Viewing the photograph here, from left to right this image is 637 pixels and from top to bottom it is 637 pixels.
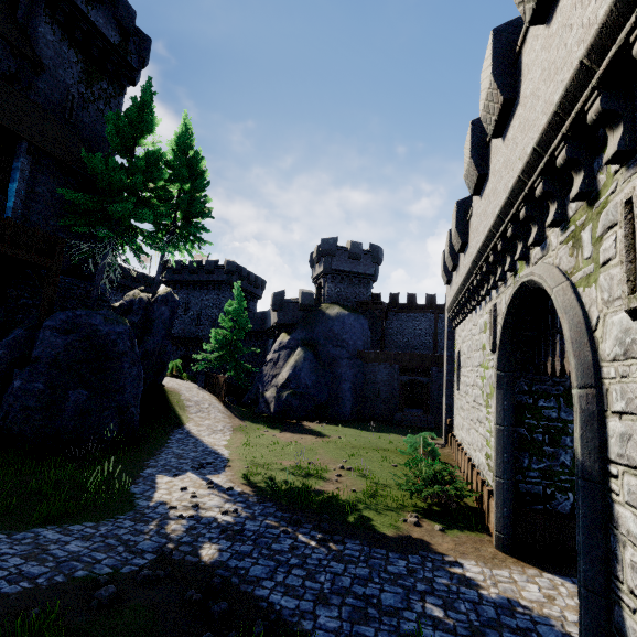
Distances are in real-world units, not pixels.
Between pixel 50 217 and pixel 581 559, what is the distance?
2373 cm

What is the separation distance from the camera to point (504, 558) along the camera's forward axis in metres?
8.51

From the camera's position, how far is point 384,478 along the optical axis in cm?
1429

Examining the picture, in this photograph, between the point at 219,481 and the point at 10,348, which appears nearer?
the point at 219,481

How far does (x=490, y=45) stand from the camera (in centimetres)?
781

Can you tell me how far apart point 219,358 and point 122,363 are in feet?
53.4

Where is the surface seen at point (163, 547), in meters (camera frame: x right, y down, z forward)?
(-3.56, 5.30, 8.25)

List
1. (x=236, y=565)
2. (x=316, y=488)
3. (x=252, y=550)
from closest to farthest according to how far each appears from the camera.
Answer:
1. (x=236, y=565)
2. (x=252, y=550)
3. (x=316, y=488)

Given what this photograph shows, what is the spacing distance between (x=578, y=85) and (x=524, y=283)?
151 inches

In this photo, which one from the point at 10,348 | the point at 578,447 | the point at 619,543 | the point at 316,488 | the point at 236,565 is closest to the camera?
the point at 619,543

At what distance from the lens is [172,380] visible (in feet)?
98.1

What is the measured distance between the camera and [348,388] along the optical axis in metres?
29.6

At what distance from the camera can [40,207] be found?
59.4ft

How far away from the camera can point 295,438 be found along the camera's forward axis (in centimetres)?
2123

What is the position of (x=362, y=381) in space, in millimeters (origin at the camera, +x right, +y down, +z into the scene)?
(3826, 5520, 30356)

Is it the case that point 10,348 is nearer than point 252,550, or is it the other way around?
point 252,550

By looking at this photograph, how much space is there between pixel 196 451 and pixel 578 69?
18.1 metres

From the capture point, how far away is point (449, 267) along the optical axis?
1808cm

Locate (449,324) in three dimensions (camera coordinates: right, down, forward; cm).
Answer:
(829, 41, 2198)

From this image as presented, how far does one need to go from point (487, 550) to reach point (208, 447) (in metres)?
13.2

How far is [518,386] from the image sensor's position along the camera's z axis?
9.40 metres

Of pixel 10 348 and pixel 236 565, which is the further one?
pixel 10 348

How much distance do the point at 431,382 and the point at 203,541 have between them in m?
23.9
